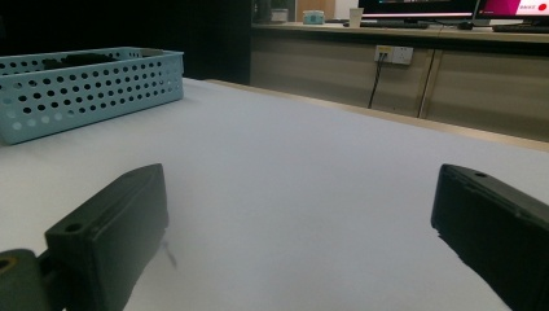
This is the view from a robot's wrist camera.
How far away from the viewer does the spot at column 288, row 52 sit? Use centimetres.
It's roughly 163.6 cm from the lens.
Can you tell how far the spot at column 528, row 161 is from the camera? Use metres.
The camera is 0.316 m from the spot at column 528, row 161.
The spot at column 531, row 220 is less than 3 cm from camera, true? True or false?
False
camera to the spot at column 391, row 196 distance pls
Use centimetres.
The camera is 26.1 cm from the spot at column 391, row 196.
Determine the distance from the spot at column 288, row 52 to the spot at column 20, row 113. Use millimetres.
approx 1457 mm
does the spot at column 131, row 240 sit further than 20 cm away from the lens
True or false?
False
